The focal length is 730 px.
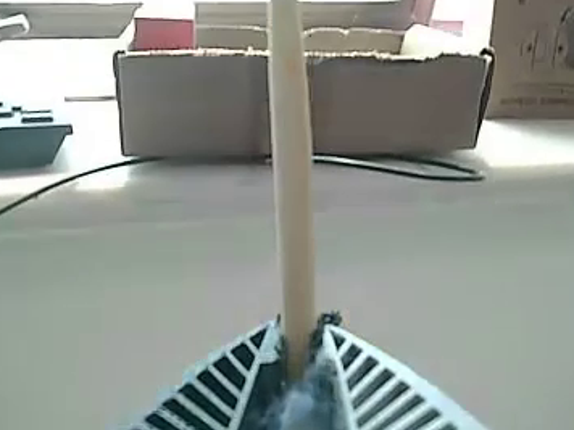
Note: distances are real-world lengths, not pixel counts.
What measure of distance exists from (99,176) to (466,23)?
26.0cm

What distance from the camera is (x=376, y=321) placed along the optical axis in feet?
1.385

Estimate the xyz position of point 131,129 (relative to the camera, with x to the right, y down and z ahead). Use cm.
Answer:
(-7.1, -3.9, 33.6)

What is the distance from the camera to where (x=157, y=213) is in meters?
0.345

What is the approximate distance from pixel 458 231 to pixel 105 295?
0.194 metres

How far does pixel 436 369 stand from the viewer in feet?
1.458

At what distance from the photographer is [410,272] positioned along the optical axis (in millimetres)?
412

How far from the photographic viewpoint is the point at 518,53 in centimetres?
43.4

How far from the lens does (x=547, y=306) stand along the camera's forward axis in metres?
0.443

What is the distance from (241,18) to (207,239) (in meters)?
0.366

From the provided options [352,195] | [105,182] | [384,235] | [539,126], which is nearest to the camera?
[105,182]

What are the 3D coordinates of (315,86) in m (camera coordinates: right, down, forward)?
(0.013, -0.060, 0.340)

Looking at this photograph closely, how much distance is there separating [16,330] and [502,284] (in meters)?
0.271

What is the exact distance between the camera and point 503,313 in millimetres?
439

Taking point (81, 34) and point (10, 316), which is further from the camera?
point (81, 34)

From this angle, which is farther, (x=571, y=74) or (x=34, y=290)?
(x=571, y=74)

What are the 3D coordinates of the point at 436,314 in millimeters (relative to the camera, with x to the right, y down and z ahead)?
(89, 59, 429)

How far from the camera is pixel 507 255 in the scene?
16.53 inches

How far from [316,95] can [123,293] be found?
0.142 meters

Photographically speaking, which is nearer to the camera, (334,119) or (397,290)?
(334,119)

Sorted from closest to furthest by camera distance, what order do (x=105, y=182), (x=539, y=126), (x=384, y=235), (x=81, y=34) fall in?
(x=105, y=182) < (x=384, y=235) < (x=539, y=126) < (x=81, y=34)

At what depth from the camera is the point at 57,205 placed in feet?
1.074

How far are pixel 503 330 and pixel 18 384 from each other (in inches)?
11.08
